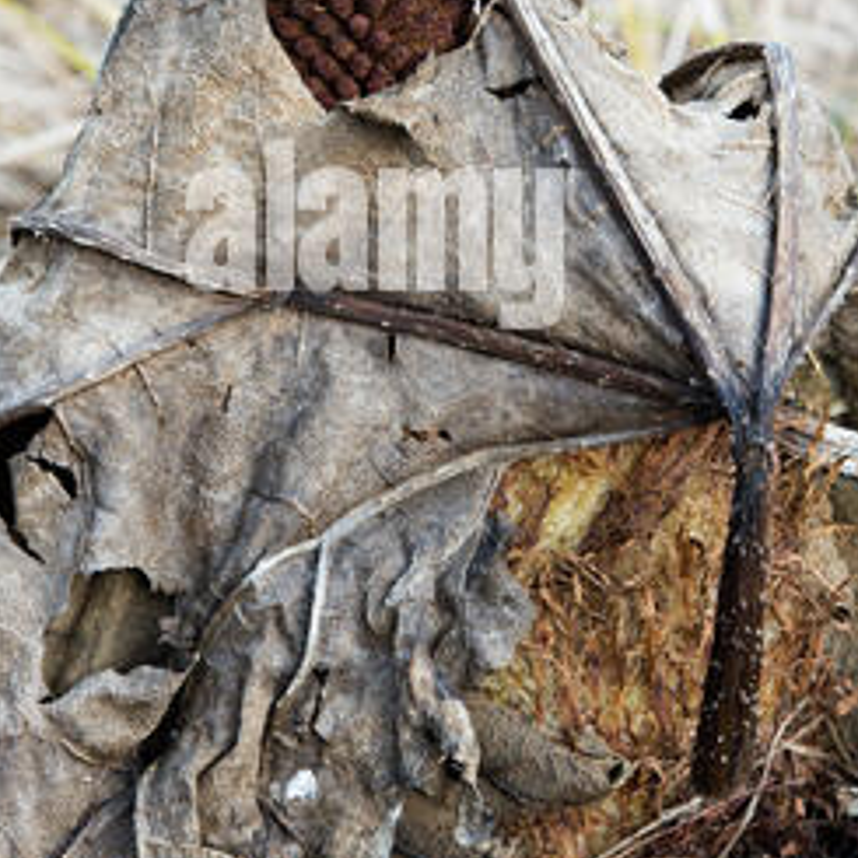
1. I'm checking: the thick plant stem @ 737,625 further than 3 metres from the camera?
No.
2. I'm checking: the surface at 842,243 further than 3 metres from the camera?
No.
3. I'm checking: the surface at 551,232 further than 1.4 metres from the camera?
Yes.
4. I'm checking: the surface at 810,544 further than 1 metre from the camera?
Yes.
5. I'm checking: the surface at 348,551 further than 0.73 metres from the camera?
Yes.
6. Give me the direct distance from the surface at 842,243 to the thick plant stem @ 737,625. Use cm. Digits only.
28.3
